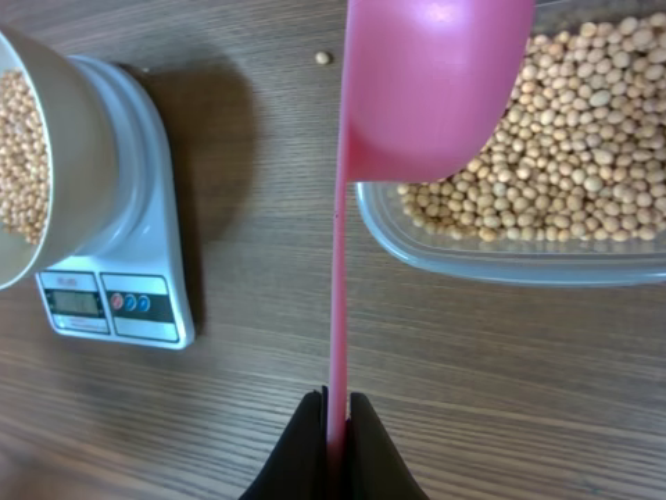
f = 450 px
Need depth of point (21, 65) from the camera.
(A) 9.0 inches (B) 19.2 inches

A

Need depth of point (616, 136) from the camera.
(A) 4.1 inches (B) 7.8 inches (C) 2.1 inches

B

Need depth of point (193, 364) from the camera.
(A) 4.5 inches (B) 14.2 inches (C) 8.0 inches

B

Need depth of the bowl at (72, 125) from the camera.
(A) 5.0 inches (B) 9.9 inches

B

Need depth of point (543, 35) from the camera.
(A) 7.9 inches (B) 5.1 inches

A

Need depth of point (199, 402) from the camera.
(A) 14.4 inches (B) 9.6 inches (C) 21.7 inches (D) 6.4 inches

A

what is distance between point (616, 136) and the bowl at (72, 125)
(A) 17.6 inches (B) 6.8 inches (C) 11.0 inches (D) 28.4 inches

C

Camera distance of point (604, 224)?
(A) 7.7 inches (B) 15.2 inches

A

